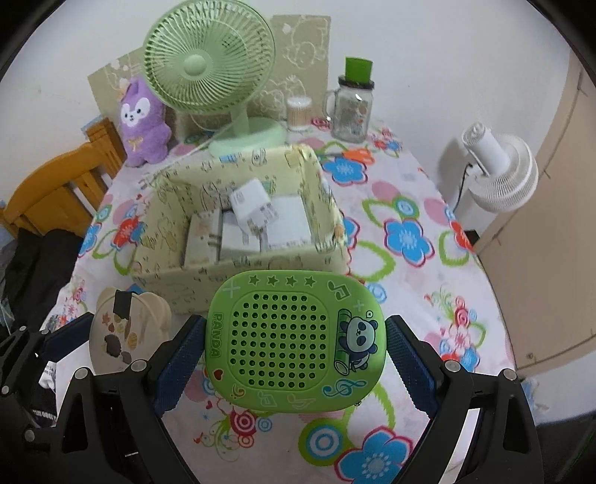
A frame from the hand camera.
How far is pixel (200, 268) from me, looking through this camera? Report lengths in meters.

Roughly 0.170 meters.

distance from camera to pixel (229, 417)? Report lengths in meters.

Looks like 0.187 meters.

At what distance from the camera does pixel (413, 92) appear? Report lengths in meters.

0.454 meters from the camera.

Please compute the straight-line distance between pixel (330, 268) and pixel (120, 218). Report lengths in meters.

roughly 0.405 meters

